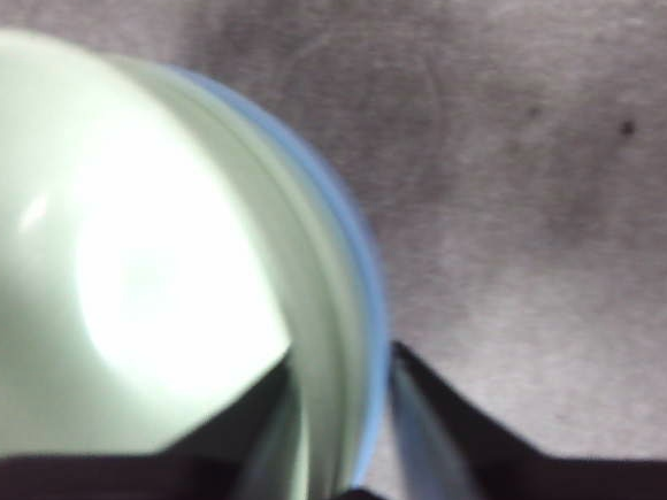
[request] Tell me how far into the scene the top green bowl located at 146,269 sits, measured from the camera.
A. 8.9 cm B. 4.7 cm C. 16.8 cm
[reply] C. 16.8 cm
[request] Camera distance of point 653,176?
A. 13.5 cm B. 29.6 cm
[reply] A. 13.5 cm
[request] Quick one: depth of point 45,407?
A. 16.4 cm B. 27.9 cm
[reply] A. 16.4 cm
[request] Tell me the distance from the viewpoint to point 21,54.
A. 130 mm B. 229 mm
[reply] A. 130 mm
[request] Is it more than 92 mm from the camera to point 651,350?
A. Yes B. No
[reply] A. Yes
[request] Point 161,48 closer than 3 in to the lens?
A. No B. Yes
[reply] A. No
